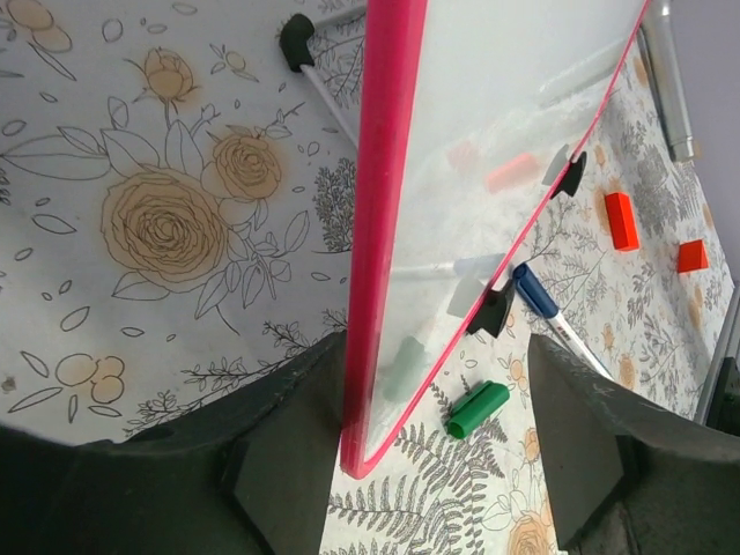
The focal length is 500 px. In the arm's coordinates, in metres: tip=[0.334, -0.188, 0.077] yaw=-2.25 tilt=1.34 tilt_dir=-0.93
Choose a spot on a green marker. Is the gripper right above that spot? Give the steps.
Green marker: at (488, 396)
Where the gripper would land: (313, 372)
Error right in the image: about 0.098 m
Error up in the image: about 0.000 m
Image right, in the arm's axes = (cos(yaw), sin(yaw)) = (cos(-2.25), sin(-2.25)) = (-0.628, -0.778)
Image up, in the arm's axes = (-sin(yaw), cos(yaw)) = (0.778, -0.628)
Move = error right * image right + error up * image up = 0.098 * (-0.628, -0.778) + 0.000 * (0.778, -0.628) = (-0.062, -0.076) m
New position = tip + move = (0.334, -0.188) + (-0.062, -0.076) = (0.272, -0.264) m
Length of the move = sqrt((-0.062)^2 + (-0.076)^2) = 0.098 m
Lined up (within 0.02 m)? 0.098 >= 0.02, so no
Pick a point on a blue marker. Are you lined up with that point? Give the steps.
Blue marker: at (533, 291)
Where the gripper would land: (313, 372)
Error right in the image: about 0.144 m
Error up in the image: about 0.068 m
Image right, in the arm's axes = (cos(yaw), sin(yaw)) = (cos(-2.25), sin(-2.25)) = (-0.628, -0.778)
Image up, in the arm's axes = (-sin(yaw), cos(yaw)) = (0.778, -0.628)
Move = error right * image right + error up * image up = 0.144 * (-0.628, -0.778) + 0.068 * (0.778, -0.628) = (-0.038, -0.155) m
New position = tip + move = (0.334, -0.188) + (-0.038, -0.155) = (0.296, -0.343) m
Length of the move = sqrt((-0.038)^2 + (-0.155)^2) = 0.160 m
Lined up (within 0.02 m)? 0.160 >= 0.02, so no
